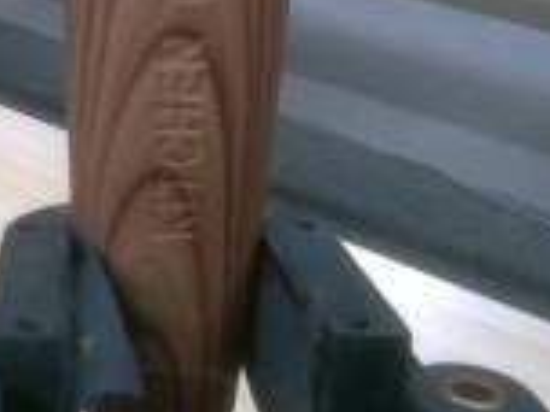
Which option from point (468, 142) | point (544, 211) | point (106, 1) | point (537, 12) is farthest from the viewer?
point (468, 142)

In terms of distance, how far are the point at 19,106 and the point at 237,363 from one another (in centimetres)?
183.3

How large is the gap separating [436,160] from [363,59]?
0.450 meters

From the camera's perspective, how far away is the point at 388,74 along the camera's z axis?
2.206m

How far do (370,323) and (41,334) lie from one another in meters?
0.032

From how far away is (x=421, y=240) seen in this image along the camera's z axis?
1.722m

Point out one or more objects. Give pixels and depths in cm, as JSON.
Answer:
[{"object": "kitchen utensil", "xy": [186, 56], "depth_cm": 8.3}]

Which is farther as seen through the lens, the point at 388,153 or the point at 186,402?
the point at 388,153

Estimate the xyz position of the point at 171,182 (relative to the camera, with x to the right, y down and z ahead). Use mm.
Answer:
(-12, -3, 88)

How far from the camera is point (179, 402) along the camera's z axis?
0.322 ft

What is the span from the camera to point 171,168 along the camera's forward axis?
0.286 ft

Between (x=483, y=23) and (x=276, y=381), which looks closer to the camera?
(x=276, y=381)

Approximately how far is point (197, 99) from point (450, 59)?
2.311 metres

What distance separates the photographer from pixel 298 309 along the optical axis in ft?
0.277

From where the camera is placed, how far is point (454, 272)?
65.42 inches

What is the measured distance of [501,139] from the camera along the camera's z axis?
2046mm

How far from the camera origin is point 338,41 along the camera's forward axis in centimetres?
231.0

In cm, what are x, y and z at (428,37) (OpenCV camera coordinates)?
(41.6, -47.7, 239.6)
